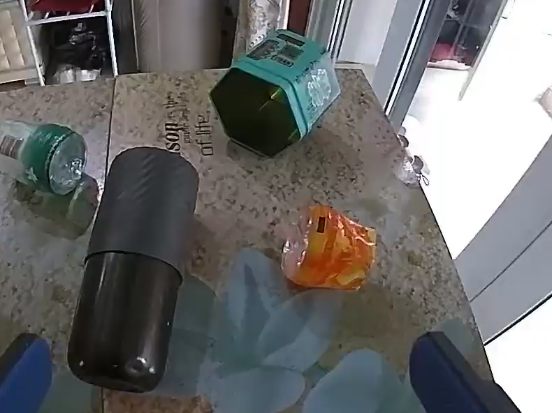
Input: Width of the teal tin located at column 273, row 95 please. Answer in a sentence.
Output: The real width of the teal tin located at column 273, row 95 is roughly 3.8 inches.
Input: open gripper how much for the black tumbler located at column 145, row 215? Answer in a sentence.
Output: Measured across, the black tumbler located at column 145, row 215 comes to 2.7 inches.
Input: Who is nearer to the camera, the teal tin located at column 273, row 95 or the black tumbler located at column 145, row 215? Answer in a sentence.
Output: Measured from the camera, the closer of the teal tin located at column 273, row 95 and the black tumbler located at column 145, row 215 is the black tumbler.
